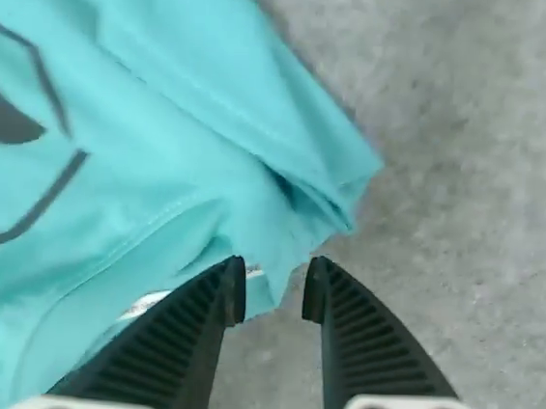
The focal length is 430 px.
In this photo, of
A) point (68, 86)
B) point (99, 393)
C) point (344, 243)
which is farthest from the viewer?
point (344, 243)

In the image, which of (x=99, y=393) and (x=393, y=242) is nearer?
(x=99, y=393)

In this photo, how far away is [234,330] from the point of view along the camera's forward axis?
201mm

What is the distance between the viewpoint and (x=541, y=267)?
0.760 ft

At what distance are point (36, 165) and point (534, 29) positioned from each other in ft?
0.75

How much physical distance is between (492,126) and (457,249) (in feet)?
0.20

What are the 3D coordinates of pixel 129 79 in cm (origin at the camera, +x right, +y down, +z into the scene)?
(-5.3, -4.6, 16.2)

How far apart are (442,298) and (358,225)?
0.203 feet

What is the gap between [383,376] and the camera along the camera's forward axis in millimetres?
85

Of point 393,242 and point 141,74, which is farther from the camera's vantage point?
point 393,242

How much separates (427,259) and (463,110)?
74mm

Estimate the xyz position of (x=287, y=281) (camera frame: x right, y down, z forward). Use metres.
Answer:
(0.007, 0.036, 0.203)

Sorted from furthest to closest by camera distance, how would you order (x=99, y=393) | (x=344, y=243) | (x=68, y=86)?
(x=344, y=243) → (x=68, y=86) → (x=99, y=393)

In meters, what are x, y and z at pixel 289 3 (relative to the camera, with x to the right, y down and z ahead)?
(0.007, -0.084, 0.181)

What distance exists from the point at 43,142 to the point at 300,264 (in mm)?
115

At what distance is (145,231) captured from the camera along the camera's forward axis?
0.569ft

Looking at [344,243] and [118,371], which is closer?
[118,371]

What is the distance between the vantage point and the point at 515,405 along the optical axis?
0.800ft

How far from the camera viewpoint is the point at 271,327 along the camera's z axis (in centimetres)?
20.5

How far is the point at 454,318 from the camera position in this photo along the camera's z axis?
0.23m

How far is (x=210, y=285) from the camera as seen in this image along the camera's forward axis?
0.386 ft

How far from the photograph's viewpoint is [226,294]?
4.70 inches

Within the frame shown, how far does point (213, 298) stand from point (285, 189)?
79 millimetres
